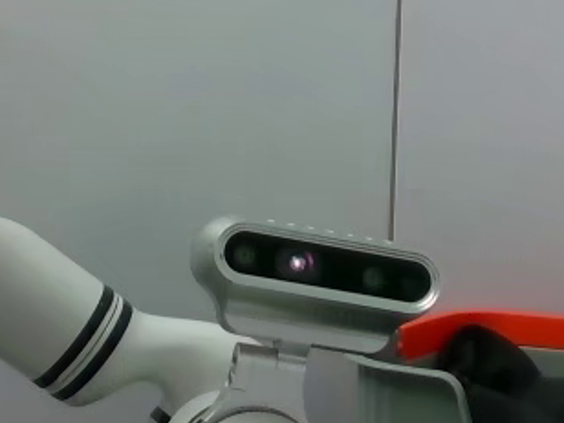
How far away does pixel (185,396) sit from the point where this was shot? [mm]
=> It's about 518 mm away.
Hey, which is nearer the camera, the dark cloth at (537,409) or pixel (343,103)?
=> The dark cloth at (537,409), I think.
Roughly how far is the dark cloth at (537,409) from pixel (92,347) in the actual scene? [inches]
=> Straight line: 10.1 in.
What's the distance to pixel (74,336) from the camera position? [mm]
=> 507 mm.
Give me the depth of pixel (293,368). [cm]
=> About 49.8 cm.
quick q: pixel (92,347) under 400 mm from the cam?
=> No
